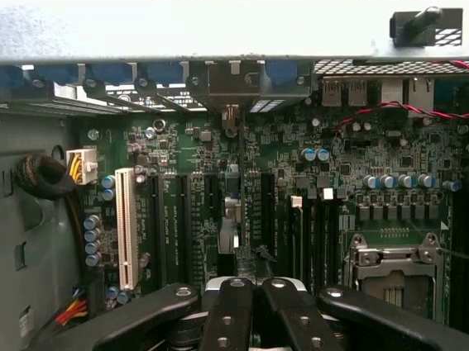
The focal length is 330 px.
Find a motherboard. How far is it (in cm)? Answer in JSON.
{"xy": [318, 197], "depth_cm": 23.3}
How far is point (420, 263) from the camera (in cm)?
24.2
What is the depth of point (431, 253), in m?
0.240
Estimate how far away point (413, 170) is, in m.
0.240
